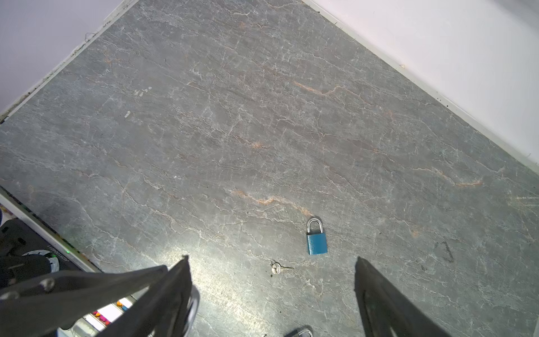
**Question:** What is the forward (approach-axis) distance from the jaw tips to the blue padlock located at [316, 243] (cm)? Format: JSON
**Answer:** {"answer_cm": 19.9}

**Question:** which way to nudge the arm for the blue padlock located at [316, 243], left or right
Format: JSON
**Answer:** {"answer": "right"}

